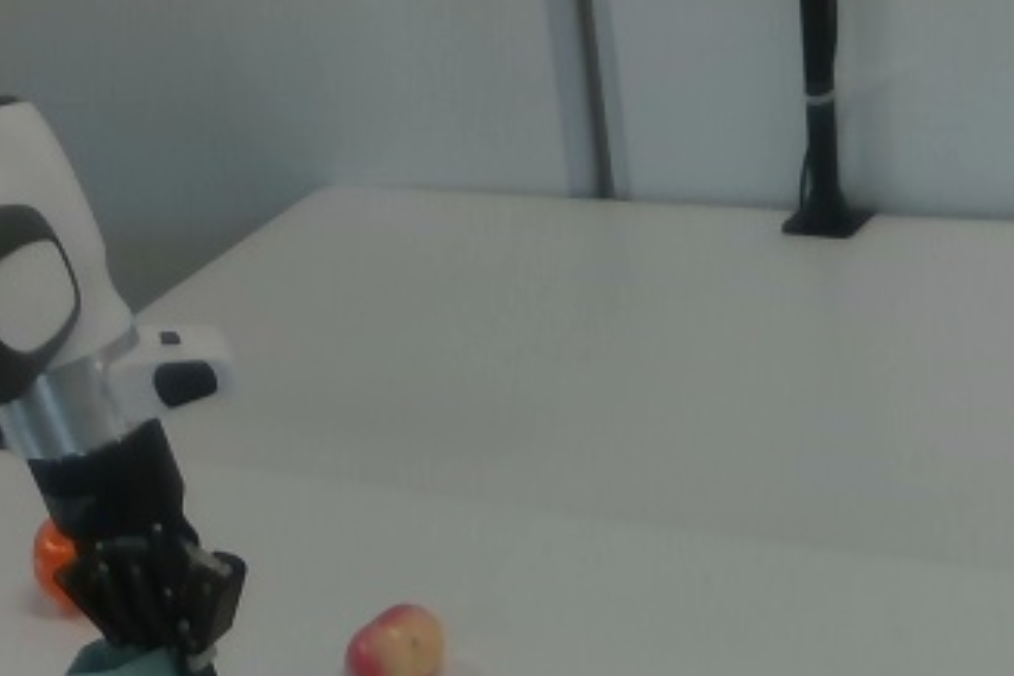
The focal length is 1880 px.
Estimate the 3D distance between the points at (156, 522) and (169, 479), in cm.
2.6
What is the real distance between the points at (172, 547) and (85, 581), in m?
0.084
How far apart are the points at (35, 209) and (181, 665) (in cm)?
28.0
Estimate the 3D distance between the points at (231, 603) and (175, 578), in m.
0.035
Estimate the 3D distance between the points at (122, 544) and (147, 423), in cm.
7.1
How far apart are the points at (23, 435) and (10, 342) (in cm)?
11.2
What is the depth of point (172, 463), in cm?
104.2
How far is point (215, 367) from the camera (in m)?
1.005
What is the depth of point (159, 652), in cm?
110.0
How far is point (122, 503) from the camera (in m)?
1.016
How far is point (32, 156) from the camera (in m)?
0.940
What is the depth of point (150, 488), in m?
1.024
